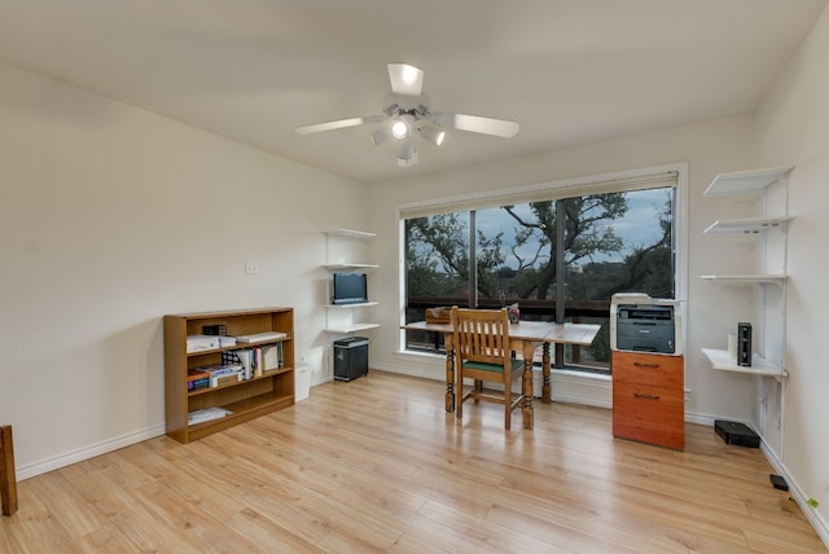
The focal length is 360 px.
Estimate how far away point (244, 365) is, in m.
3.180
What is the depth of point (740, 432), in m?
2.604
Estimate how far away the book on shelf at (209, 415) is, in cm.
296.6
